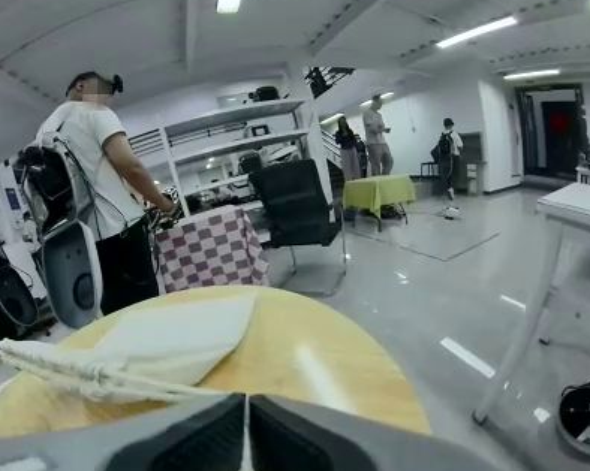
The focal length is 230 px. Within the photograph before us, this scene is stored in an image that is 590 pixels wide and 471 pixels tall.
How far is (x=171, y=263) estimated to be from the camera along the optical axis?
4.389 feet

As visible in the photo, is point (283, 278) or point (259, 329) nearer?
point (259, 329)

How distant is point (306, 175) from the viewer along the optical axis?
1.501m

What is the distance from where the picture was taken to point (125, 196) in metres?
0.916

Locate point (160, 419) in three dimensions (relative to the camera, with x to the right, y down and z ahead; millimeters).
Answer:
(-45, 64, 53)

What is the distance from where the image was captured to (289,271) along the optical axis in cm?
228.1

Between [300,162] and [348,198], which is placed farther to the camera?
[348,198]

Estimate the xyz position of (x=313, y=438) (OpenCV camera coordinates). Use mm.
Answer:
(10, 68, 60)

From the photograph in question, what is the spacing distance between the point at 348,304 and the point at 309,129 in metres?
2.641

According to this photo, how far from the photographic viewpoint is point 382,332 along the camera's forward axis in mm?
1260

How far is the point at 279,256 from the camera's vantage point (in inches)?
109.87

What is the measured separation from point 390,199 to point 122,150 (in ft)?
9.598

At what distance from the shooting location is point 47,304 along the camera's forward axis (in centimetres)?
209.6

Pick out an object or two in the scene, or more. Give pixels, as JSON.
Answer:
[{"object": "drawstrings", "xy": [90, 374]}]

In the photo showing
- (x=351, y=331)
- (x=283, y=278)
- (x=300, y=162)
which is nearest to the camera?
(x=351, y=331)

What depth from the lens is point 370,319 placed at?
1398mm

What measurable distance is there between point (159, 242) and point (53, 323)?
2828 millimetres

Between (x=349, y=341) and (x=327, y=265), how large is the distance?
6.842 ft
